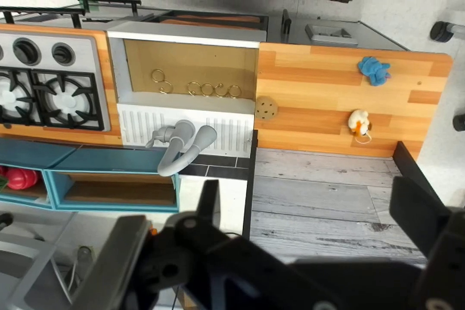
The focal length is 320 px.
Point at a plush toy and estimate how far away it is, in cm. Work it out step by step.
Pixel: (373, 68)
Endpoints: (363, 57), (385, 80)
Size in pixels = sqrt((385 - 363)^2 + (80 - 57)^2) = 32 px
Actual size ≈ 6.9 cm
Distance from the camera = focal length * actual size / size in pixels = 320 * 6.9 / 32 = 69.0 cm
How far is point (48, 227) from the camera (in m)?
1.851
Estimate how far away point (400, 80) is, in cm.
68.8
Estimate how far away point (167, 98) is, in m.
0.816
